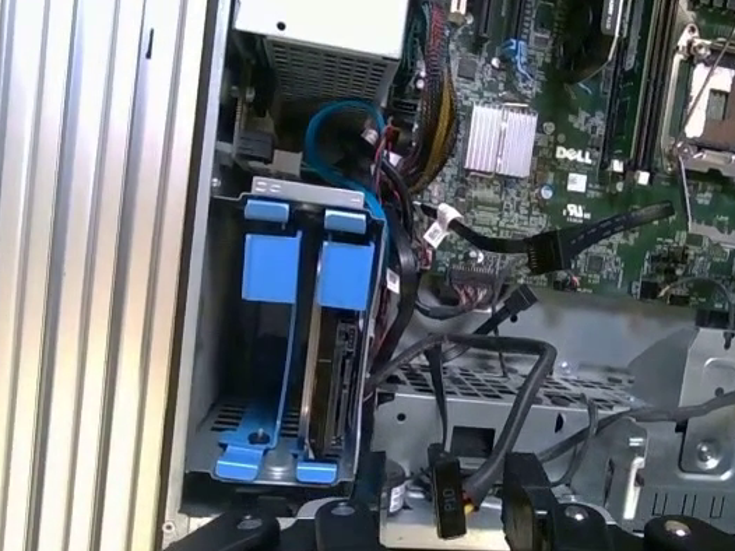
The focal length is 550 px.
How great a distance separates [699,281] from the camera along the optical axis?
382 millimetres

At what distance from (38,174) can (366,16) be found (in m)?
0.257

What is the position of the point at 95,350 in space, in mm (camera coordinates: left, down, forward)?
(177, 49, 367)

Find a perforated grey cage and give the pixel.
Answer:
[510, 406]

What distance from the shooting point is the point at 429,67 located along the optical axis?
0.919 feet

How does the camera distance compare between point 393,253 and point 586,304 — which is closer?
point 393,253

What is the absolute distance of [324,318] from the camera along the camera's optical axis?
9.01 inches

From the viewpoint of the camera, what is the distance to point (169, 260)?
370mm

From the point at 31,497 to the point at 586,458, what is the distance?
351mm

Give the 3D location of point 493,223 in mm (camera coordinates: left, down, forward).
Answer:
(-84, -35, 365)

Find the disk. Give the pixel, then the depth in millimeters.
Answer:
[330,364], 228 millimeters

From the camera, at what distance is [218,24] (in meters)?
0.200

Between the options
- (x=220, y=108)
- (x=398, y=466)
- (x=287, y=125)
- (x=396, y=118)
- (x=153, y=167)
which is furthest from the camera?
(x=153, y=167)

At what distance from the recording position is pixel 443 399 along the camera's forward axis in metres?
0.283

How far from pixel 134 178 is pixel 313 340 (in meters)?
0.205

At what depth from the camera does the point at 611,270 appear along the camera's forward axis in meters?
0.376

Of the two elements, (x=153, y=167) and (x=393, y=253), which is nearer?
(x=393, y=253)

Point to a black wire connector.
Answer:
(450, 495)

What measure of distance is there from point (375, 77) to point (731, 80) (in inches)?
11.44

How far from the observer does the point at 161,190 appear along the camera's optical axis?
36.8cm
